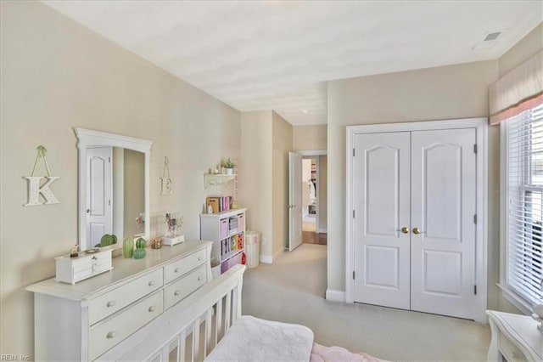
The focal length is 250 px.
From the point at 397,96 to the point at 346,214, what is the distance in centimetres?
147

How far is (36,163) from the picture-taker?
5.56ft

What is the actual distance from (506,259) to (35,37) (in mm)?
4244

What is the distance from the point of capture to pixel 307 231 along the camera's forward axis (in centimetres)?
740

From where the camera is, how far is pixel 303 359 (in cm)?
123

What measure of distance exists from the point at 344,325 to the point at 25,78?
10.8 feet

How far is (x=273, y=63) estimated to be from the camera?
8.70 ft

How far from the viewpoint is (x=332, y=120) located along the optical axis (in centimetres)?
312

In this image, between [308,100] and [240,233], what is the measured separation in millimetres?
2367

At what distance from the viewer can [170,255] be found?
7.58ft

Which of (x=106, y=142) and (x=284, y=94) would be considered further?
(x=284, y=94)

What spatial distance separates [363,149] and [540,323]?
78.5 inches

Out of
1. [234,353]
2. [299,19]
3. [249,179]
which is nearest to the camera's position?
[234,353]

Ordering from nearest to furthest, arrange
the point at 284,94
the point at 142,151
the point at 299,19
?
the point at 299,19 → the point at 142,151 → the point at 284,94

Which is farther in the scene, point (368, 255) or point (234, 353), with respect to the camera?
point (368, 255)

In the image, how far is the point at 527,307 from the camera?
2055 mm

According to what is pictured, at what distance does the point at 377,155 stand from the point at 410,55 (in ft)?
3.43

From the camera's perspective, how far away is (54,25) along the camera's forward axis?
1793mm

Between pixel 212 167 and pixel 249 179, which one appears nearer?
pixel 212 167

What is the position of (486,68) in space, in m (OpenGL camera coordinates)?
(2.20, 1.15, -2.59)

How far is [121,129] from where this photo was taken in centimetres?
232

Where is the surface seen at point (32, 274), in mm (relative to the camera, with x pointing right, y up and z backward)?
(-1578, -614, -1671)

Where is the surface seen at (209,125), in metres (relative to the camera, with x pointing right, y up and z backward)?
(-0.90, 0.80, -3.64)
